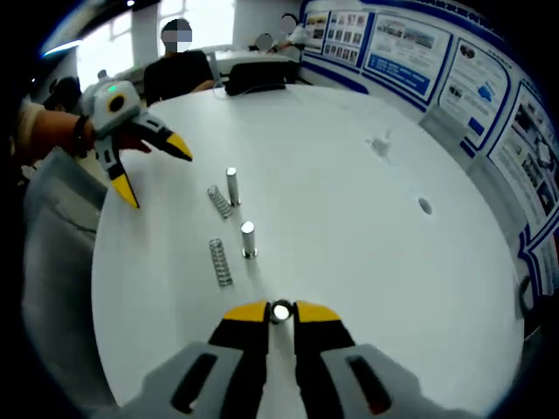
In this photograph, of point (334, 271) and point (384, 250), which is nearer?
point (334, 271)

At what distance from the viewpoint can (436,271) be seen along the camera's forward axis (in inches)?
8.34

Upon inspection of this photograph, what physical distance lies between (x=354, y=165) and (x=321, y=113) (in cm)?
23.9

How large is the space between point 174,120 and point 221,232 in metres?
0.388

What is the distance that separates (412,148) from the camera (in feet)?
1.472

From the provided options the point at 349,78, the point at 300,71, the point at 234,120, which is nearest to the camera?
the point at 234,120

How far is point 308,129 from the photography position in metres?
0.390

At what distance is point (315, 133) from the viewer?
0.382m

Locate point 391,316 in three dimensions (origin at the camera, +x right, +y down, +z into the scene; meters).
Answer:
(0.134, 0.125, 0.172)

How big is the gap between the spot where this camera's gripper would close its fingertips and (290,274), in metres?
0.070

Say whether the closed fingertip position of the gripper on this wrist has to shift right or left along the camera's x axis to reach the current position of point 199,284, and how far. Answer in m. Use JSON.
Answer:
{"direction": "left", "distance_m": 0.094}

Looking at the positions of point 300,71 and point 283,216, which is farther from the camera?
point 300,71

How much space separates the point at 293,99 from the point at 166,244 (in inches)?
21.67

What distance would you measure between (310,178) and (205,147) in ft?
0.673

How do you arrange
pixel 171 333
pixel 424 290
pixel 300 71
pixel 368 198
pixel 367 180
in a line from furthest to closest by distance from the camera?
1. pixel 300 71
2. pixel 367 180
3. pixel 368 198
4. pixel 424 290
5. pixel 171 333

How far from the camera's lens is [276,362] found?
0.137m

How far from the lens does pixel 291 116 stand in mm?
426

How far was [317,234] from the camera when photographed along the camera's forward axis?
230 millimetres

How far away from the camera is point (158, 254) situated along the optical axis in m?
0.185

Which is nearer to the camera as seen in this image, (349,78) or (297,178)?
(297,178)

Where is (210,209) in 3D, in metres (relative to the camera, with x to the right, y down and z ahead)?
(-0.097, -0.008, 0.234)

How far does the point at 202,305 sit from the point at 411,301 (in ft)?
0.855

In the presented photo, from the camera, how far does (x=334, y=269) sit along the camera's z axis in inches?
8.03

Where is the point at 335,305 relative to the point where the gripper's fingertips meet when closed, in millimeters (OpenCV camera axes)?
(54, 38, 53)

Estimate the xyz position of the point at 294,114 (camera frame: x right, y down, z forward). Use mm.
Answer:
(32, -267, 435)

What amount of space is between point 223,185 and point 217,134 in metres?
0.158

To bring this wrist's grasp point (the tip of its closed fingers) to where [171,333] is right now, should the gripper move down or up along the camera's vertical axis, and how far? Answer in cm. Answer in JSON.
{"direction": "down", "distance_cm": 6.2}
